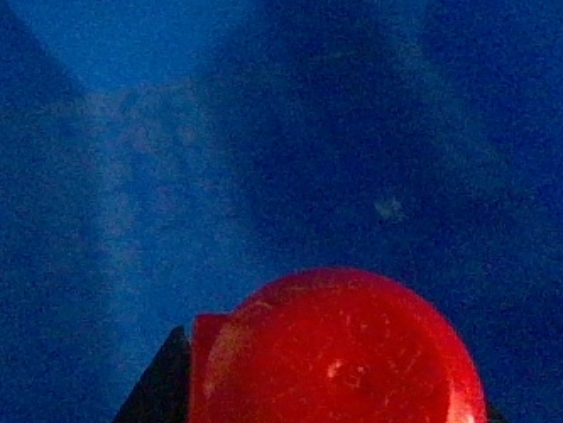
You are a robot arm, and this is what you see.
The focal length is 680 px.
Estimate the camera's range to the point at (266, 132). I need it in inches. The depth is 17.0 in.
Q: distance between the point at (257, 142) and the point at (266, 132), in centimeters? It comes to 1.1 cm.
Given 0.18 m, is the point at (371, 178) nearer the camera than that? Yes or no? no
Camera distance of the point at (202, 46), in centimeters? Depth: 45.0 cm.
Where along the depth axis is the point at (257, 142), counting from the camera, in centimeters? 42.7 cm.
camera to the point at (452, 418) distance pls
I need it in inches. Roughly 2.6 in.
